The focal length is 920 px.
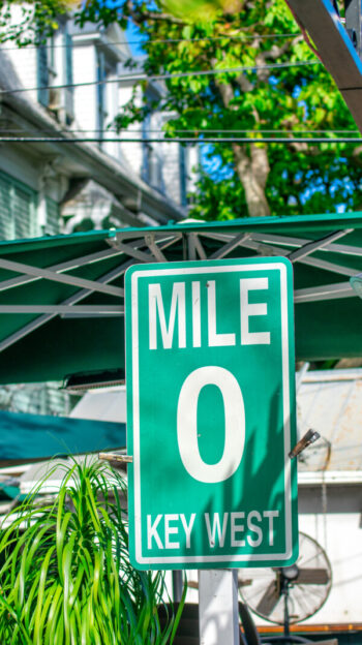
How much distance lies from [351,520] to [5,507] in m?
4.26

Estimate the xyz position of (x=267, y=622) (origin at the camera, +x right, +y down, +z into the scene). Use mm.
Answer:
(1028, 3575, 10914)

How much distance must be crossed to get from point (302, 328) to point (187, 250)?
1.95 m

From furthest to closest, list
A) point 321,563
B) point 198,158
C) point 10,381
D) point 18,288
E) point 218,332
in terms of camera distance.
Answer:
point 198,158
point 321,563
point 10,381
point 18,288
point 218,332

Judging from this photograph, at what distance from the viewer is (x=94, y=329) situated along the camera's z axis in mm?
6977

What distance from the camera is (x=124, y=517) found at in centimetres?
346

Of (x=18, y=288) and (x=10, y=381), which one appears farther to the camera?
(x=10, y=381)

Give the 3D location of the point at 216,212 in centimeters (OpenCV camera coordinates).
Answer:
(70, -215, 1792)

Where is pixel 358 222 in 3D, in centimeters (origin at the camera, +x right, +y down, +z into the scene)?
(77, -43, 400)

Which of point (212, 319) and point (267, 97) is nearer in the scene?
point (212, 319)

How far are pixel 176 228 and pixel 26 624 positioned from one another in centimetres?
183

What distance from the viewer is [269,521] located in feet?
8.15

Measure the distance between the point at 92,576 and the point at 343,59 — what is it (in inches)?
69.4

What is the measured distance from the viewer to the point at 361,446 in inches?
433

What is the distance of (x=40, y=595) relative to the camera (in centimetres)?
282

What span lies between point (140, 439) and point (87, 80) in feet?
58.3

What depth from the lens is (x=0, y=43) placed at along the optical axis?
15.5 m

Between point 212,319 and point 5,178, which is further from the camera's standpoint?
point 5,178

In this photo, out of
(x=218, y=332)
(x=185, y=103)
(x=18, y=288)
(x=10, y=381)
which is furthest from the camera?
(x=185, y=103)

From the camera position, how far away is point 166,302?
264 centimetres

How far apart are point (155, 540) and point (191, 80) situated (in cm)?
1127

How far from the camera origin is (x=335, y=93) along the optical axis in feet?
42.7

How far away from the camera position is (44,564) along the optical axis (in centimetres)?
288
